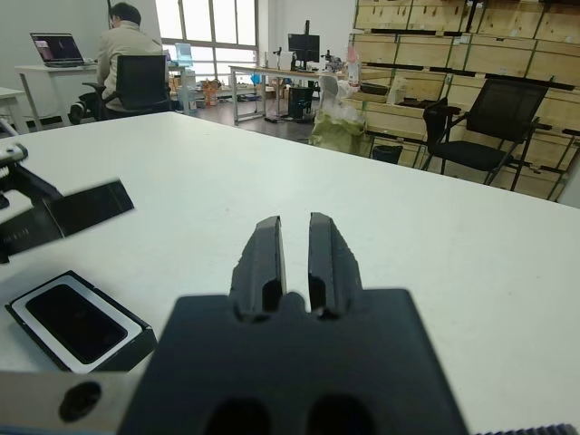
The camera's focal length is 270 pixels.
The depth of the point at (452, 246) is 33.3 centimeters.
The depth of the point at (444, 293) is 26.1 centimeters.
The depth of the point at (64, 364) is 15.6 centimeters.
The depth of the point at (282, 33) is 438.0 centimeters.
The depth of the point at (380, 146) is 243.8 centimeters.
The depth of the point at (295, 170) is 52.8 centimeters.
